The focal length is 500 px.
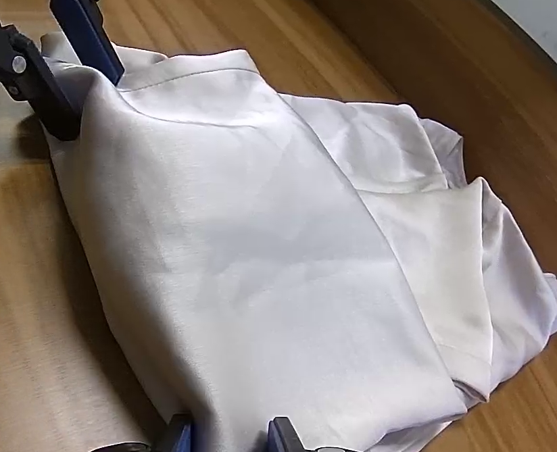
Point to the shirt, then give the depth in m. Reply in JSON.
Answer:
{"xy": [274, 255], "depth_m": 0.168}

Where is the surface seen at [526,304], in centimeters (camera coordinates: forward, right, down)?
(31.6, 17.3, 4.8)

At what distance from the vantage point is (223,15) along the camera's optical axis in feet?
1.366

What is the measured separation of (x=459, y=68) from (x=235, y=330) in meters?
0.373

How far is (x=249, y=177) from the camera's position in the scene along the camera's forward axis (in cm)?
17.8

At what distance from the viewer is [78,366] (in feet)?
0.524

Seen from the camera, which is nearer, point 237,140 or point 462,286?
point 237,140

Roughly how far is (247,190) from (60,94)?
92mm

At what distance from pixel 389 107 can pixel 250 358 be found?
0.284 m

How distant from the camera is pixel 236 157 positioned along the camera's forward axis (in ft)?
0.588

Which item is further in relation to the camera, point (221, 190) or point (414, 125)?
point (414, 125)

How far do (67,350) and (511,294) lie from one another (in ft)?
0.919

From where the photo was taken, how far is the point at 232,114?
0.198 meters

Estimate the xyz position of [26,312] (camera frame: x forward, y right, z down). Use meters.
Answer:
(0.162, -0.090, 0.029)

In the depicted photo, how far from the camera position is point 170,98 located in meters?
0.193

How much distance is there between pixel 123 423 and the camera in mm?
154

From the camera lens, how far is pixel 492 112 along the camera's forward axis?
1.315 ft
